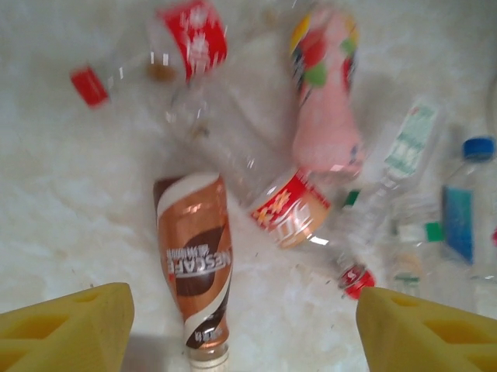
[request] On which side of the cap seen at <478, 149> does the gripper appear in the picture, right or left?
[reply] left
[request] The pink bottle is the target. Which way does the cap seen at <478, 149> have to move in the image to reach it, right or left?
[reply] left
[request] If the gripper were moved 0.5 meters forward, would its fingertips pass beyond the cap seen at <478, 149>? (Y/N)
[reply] Y
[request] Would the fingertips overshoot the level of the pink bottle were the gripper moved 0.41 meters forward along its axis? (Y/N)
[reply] Y
